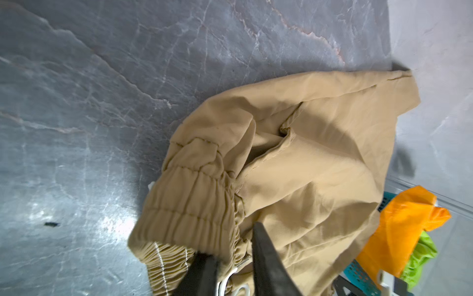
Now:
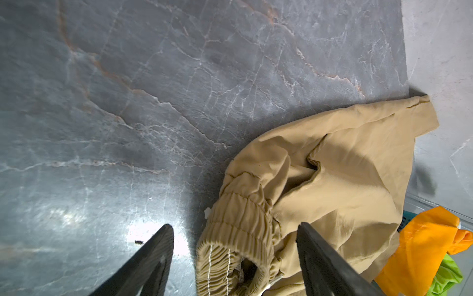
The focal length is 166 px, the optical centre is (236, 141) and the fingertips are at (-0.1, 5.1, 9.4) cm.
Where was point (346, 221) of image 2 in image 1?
[325, 200]
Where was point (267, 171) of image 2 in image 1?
[227, 136]
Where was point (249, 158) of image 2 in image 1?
[203, 121]
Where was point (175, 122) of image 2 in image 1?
[85, 62]
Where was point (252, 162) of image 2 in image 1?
[207, 125]
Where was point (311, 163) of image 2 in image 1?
[282, 132]
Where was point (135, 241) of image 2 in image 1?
[46, 223]
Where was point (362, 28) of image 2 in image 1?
out of view
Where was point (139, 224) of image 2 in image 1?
[48, 200]
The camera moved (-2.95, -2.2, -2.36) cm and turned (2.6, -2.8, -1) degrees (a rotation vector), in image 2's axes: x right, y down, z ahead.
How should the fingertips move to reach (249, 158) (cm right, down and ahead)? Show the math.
Same point in image 1: (203, 121)
Lens distortion: small
With the camera's turn undone = (203, 121) rotated by (-2.6, 2.8, 1) degrees = (212, 128)
Shift in x = 212 - 249 = -37 px
Pixels from centre = 212 - 236 = -24 px
Depth = (focal length × move right - pixels from centre × move ahead) / shift = (166 × (-2.95) - (-24) × (-2.36)) / (-37) = (-489.7 - 56.64) / (-37) = -546.34 / (-37) = 14.8 cm
Right of the camera = (x - centre x) × depth / focal length = (249 - 236) × 14.8 / 166 = 1.2 cm
Down from the camera = (y - centre y) × depth / focal length = (158 - 141) × 14.8 / 166 = 1.5 cm
From the fingertips = (right, down, depth) - fingertips = (1.2, 1.5, 14.8) - (-0.1, 5.1, 9.4) = (1.3, -3.6, 5.4) cm
Would the fingertips close on that exact spot? no
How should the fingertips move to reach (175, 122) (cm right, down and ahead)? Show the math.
Same point in image 1: (85, 62)
Lens distortion: small
With the camera's turn undone = (85, 62) rotated by (-2.6, 2.8, 1) degrees = (103, 72)
Shift in x = 103 - 175 = -72 px
Pixels from centre = 103 - 236 = -133 px
Depth = (focal length × move right - pixels from centre × move ahead) / shift = (166 × (-2.95) - (-133) × (-2.36)) / (-72) = (-489.7 - 313.88) / (-72) = -803.58 / (-72) = 11.2 cm
Right of the camera = (x - centre x) × depth / focal length = (175 - 236) × 11.2 / 166 = -4.1 cm
Down from the camera = (y - centre y) × depth / focal length = (122 - 141) × 11.2 / 166 = -1.3 cm
From the fingertips = (right, down, depth) - fingertips = (-4.1, -1.3, 11.2) - (-0.1, 5.1, 9.4) = (-4.0, -6.4, 1.8) cm
Would the fingertips close on that exact spot? no
